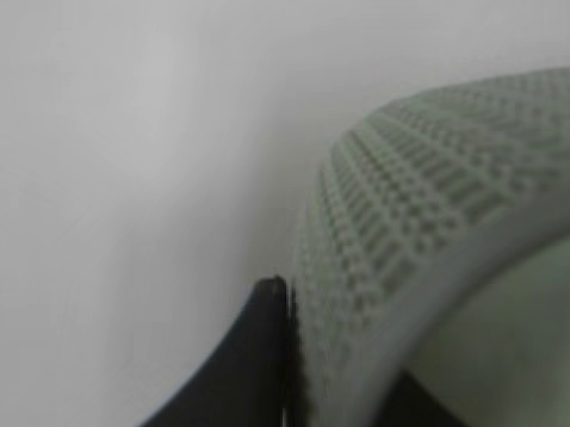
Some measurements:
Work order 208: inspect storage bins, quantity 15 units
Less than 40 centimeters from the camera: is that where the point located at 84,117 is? Yes
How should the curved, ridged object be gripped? Gently, by its rim
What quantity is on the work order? 15 units
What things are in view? A pale ridged curved object, a dark shape, a plain grey surface
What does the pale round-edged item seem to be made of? It looks like it could be plastic, though the photo is blurry.
